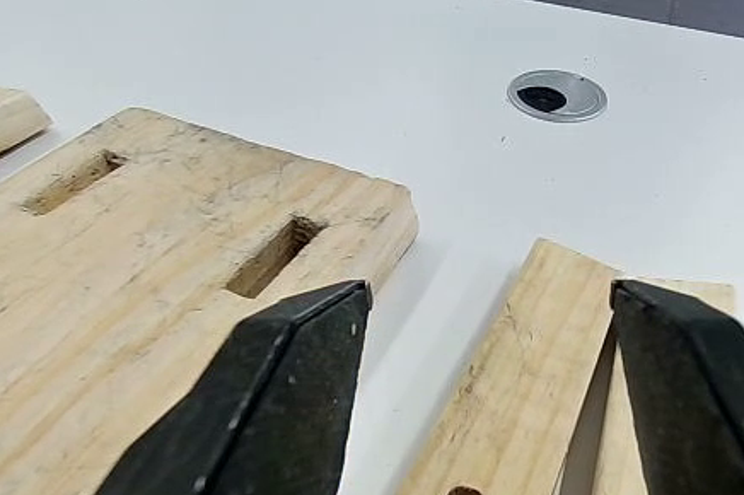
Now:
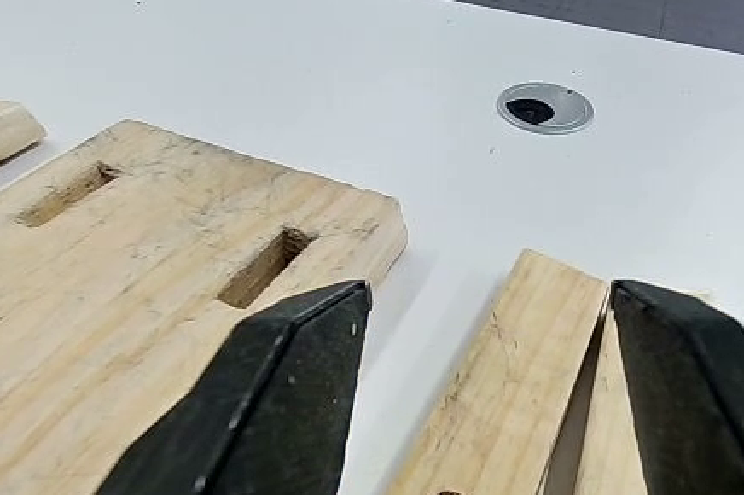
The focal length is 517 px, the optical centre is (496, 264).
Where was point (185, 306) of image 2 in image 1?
[192, 296]
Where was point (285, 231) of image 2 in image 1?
[294, 219]
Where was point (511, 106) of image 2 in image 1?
[522, 94]
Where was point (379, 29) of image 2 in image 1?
[387, 17]
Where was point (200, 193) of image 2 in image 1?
[207, 181]
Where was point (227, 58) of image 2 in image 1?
[234, 46]
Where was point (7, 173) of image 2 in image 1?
[12, 161]
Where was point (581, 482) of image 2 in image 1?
[600, 477]
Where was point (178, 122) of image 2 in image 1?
[185, 110]
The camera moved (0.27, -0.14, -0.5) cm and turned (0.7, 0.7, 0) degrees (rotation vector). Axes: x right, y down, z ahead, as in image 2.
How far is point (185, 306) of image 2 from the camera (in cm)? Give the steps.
Match in image 1: (192, 296)
Lens distortion: small
With the camera's turn undone = (192, 296) rotated by (-0.7, -0.7, 0) degrees = (183, 303)
Disparity in y = 303 - 306 = -3 px, too small to triangulate
Depth: about 15.9 cm
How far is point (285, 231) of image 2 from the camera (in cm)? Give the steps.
Match in image 1: (294, 219)
Lens distortion: small
With the camera's turn undone = (294, 219) rotated by (-0.7, -0.7, 0) degrees = (287, 225)
Disparity in y = 225 - 231 = -6 px, too small to triangulate
Depth: about 18.7 cm
